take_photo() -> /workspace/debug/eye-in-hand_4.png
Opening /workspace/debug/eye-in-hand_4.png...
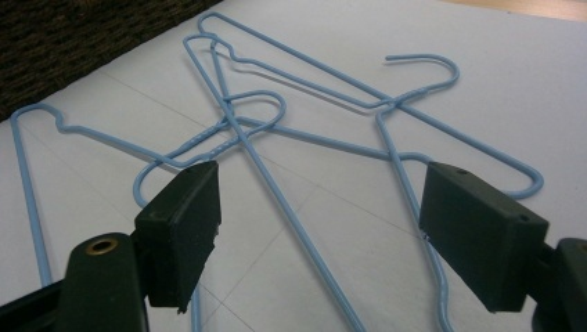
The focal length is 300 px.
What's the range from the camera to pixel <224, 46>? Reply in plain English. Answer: Depth: 33.7 centimetres.
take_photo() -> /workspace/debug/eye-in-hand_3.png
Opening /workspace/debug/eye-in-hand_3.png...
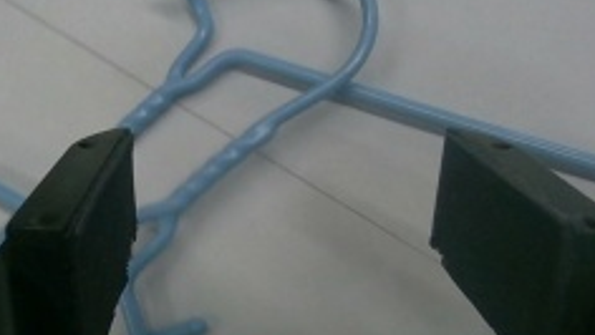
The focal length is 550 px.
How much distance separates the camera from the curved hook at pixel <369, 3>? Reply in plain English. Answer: Roughly 15.5 centimetres.
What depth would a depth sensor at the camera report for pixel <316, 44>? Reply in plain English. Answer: Roughly 15.7 centimetres.
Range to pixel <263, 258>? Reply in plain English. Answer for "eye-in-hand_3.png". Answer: Maybe 14.3 centimetres.
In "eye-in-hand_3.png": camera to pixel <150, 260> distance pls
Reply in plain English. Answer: I'd say 14.4 centimetres.
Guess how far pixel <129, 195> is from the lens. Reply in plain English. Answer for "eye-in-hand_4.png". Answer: Maybe 21.6 centimetres.
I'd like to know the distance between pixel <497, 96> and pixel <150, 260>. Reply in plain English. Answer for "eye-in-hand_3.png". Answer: Estimated: 10.1 centimetres.
